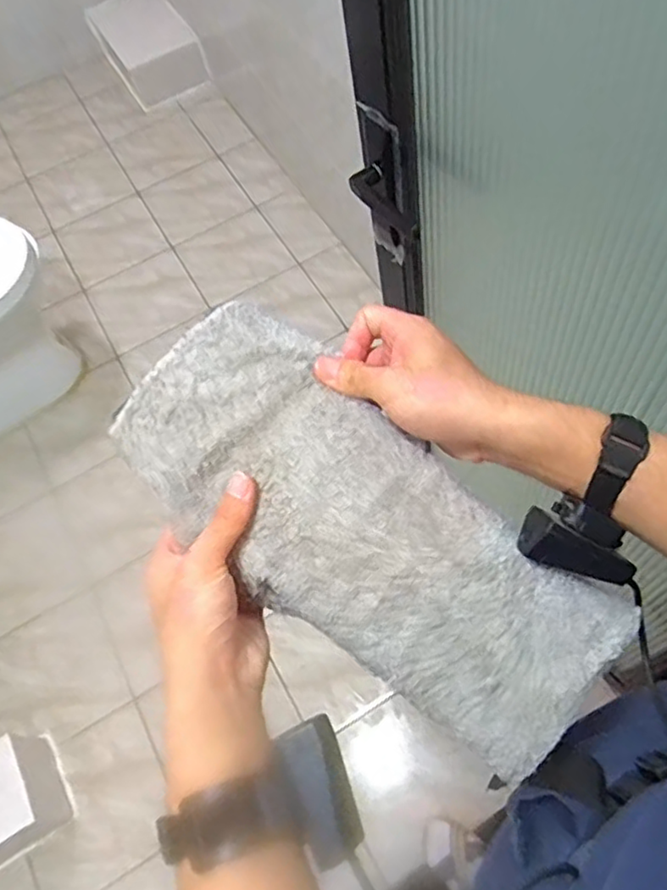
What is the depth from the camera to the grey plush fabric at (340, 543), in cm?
41.6
